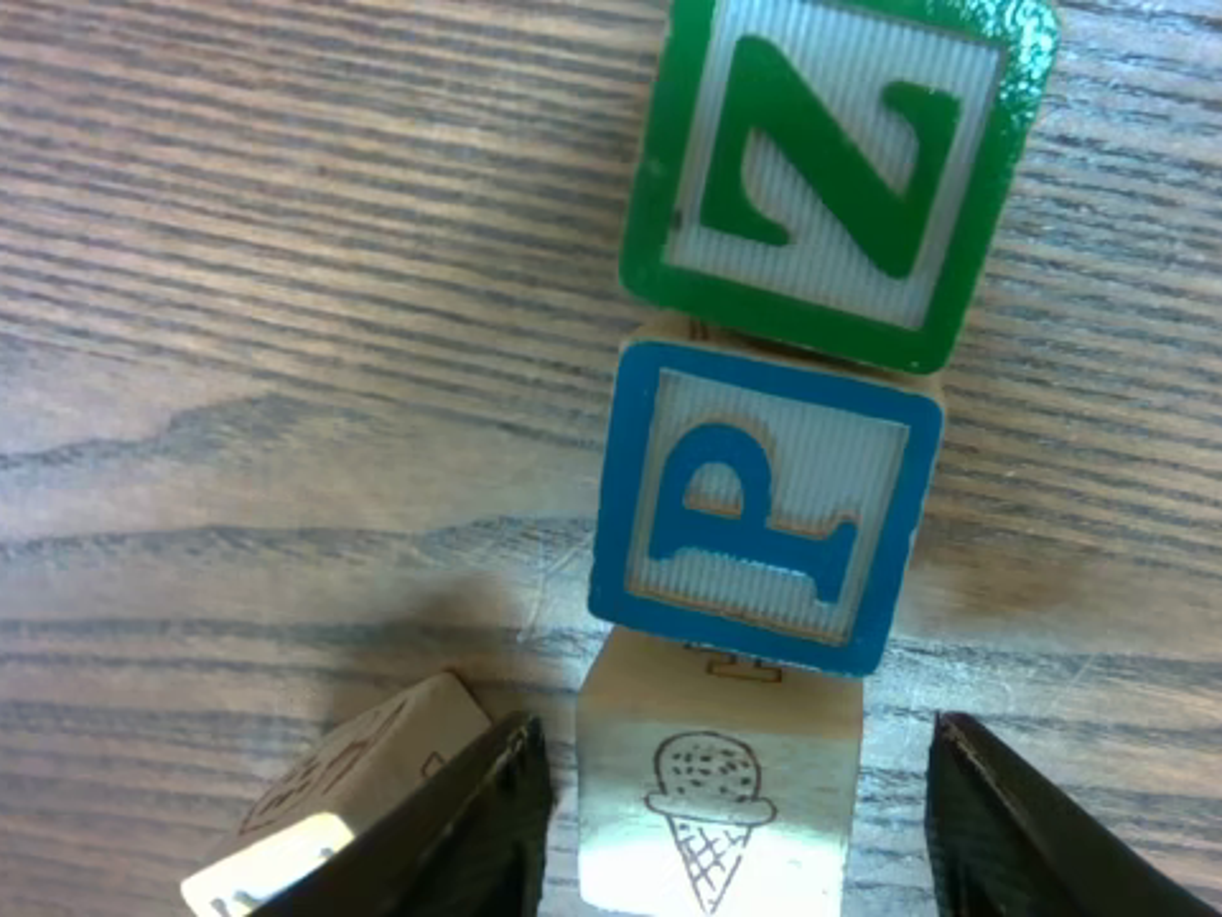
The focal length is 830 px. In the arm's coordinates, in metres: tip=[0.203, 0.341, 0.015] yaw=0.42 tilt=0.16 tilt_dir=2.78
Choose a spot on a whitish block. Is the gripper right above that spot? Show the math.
Whitish block: at (716, 729)
Going straight down, the gripper lands at: (731, 758)
Error right in the picture ≈ 0.000 m
Error up in the picture ≈ 0.008 m
Picture right, in the arm's axes = (cos(yaw), sin(yaw)) = (cos(0.42), sin(0.42)) = (0.913, 0.408)
Picture up, in the arm's axes = (-sin(yaw), cos(yaw)) = (-0.408, 0.913)
Move = error right * picture right + error up * picture up = 0.000 * (0.913, 0.408) + 0.008 * (-0.408, 0.913) = (-0.003, 0.007) m
New position = tip + move = (0.203, 0.341) + (-0.003, 0.007) = (0.200, 0.348) m
Length of the move = sqrt((-0.003)^2 + 0.007^2) = 0.008 m
Lined up (within 0.02 m)? 0.008 < 0.02, so yes
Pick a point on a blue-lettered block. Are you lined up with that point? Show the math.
Blue-lettered block: at (772, 447)
Going straight down, the gripper lands at: (731, 758)
Error right in the picture ≈ 0.005 m
Error up in the picture ≈ 0.041 m
Picture right, in the arm's axes = (cos(yaw), sin(yaw)) = (cos(0.42), sin(0.42)) = (0.913, 0.408)
Picture up, in the arm's axes = (-sin(yaw), cos(yaw)) = (-0.408, 0.913)
Move = error right * picture right + error up * picture up = 0.005 * (0.913, 0.408) + 0.041 * (-0.408, 0.913) = (-0.012, 0.039) m
New position = tip + move = (0.203, 0.341) + (-0.012, 0.039) = (0.191, 0.380) m
Length of the move = sqrt((-0.012)^2 + 0.039^2) = 0.041 m
Lined up (within 0.02 m)? 0.041 >= 0.02, so no
